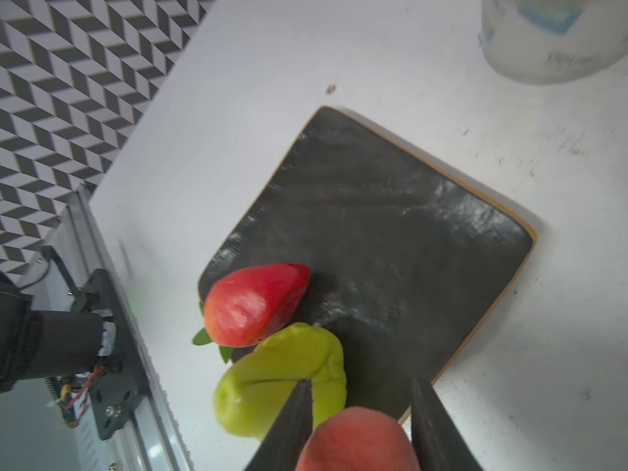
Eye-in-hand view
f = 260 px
distance camera to pixel (269, 431) (inches): 3
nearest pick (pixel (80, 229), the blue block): no blue block visible
red strawberry in frame: yes
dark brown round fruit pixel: not in this picture
green pear-shaped fruit (x, y): (276, 379)
black square plate in view: yes
